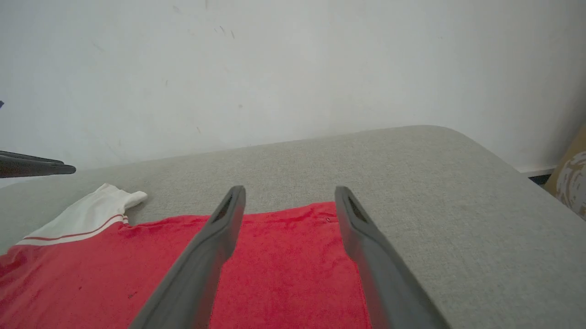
What is the distance between the camera and pixel 489,262 in centimetres? Answer in JSON.
Answer:
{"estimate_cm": 19.6}
I'd like the distance from the camera to pixel 273,237. (in centimetres) Answer in JSON.
Answer:
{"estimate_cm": 24.0}
depth check: pixel 486,120 vs pixel 469,198, which is farther
Answer in JSON.
Answer:
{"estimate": "pixel 486,120"}
